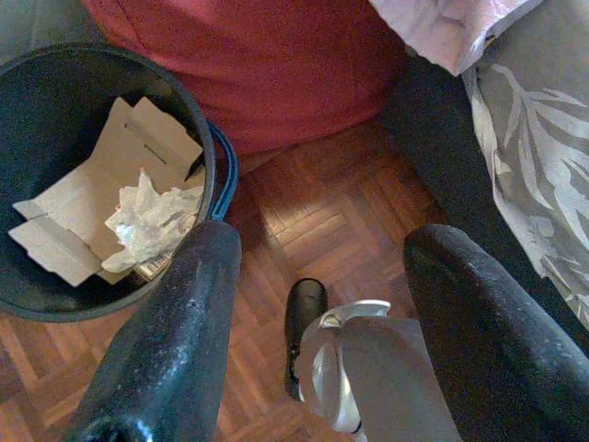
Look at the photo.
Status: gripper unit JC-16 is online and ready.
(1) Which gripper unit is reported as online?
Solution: The unit reported as online is JC-16.
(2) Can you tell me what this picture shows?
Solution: Two dark gripper fingers reach over a parquet floor, with a black bin holding cardboard and crumpled paper, a red cushion-like object, patterned fabric and a black and white object around them.
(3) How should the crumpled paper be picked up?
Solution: Pinch it gently from above.
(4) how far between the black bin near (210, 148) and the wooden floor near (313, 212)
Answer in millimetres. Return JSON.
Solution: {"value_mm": 312}
